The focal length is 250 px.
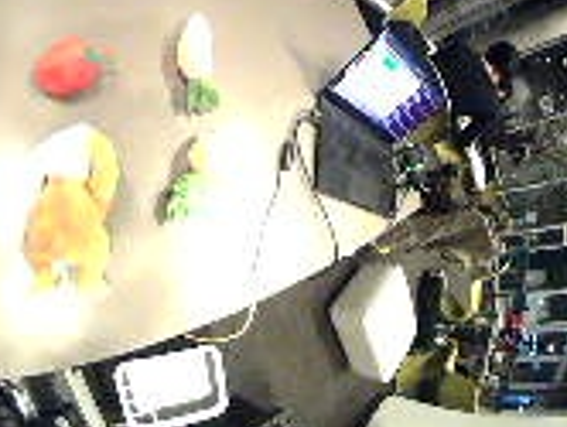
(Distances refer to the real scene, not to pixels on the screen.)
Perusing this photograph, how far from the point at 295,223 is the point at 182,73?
35.4 cm

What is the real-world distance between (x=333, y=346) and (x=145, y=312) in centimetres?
153.4

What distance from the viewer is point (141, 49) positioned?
12.96 inches

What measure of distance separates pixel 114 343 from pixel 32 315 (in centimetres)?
11.7

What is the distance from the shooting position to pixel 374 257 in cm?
195.0

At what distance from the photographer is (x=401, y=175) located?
85.1 centimetres

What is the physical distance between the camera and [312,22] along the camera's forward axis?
666mm

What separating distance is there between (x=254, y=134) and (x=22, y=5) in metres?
0.49

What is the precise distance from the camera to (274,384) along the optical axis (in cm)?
127.0

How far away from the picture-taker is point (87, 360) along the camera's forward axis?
251mm

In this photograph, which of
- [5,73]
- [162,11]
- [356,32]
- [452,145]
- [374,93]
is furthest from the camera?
[452,145]

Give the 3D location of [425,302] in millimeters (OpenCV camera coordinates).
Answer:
(1403, 867, 2356)

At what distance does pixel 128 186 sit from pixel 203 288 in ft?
0.63

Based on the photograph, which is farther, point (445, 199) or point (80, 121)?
point (445, 199)

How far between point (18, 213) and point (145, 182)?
18.2 centimetres

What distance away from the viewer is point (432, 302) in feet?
7.58

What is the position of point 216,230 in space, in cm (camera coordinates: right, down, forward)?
(-10.5, 2.8, 40.1)

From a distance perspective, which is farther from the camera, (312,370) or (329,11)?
(312,370)

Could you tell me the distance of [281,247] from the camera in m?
0.49

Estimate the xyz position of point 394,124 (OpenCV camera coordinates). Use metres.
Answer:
(0.345, -0.256, 0.738)

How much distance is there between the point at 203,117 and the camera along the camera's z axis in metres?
0.40

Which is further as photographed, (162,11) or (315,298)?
(315,298)

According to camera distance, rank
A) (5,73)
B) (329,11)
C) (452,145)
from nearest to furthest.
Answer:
(5,73)
(329,11)
(452,145)
